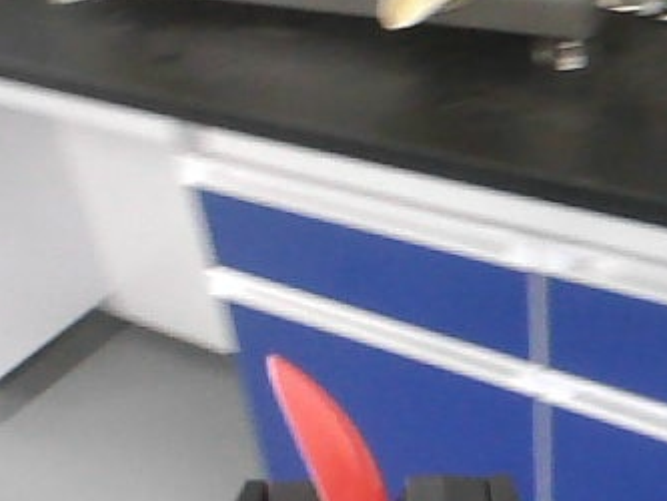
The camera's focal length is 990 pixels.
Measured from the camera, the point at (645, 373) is 80cm away.
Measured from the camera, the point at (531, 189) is 75cm away.
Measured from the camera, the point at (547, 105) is 83cm away.
